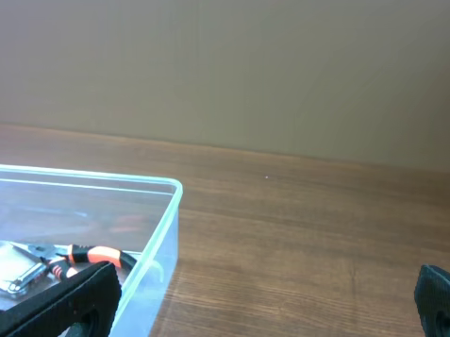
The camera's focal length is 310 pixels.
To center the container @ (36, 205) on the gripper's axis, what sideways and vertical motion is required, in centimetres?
Aligning the claw with the container @ (36, 205) in gripper coordinates takes 26.0 cm to the left and 11.0 cm down.
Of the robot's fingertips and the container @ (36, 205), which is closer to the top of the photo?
The container @ (36, 205) is nearer the top of the photo than the robot's fingertips.
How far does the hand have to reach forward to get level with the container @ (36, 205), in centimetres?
The gripper's remaining advance to be level with the container is 21.7 cm.
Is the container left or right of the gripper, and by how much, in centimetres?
Centering the tool tip on the container calls for a sideways translation of 26.0 cm to the left.
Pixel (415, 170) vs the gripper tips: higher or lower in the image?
Pixel (415, 170) is higher in the image.
